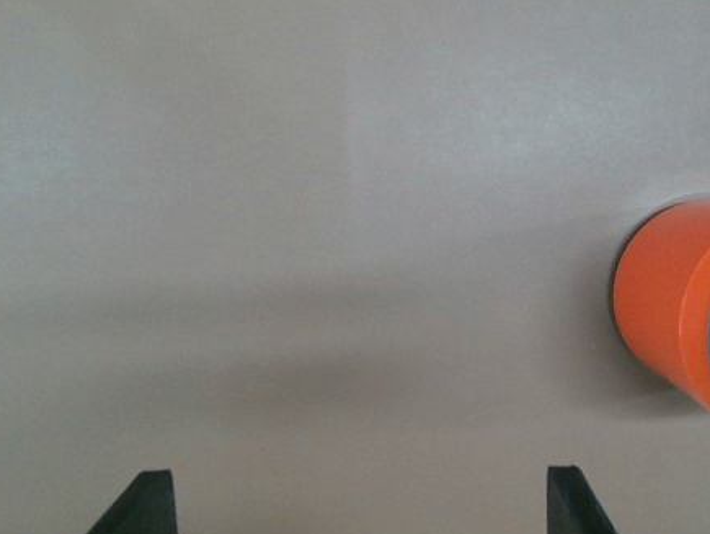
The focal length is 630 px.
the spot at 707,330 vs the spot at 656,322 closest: spot at 707,330
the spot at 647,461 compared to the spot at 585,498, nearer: spot at 585,498
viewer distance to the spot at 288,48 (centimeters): 60
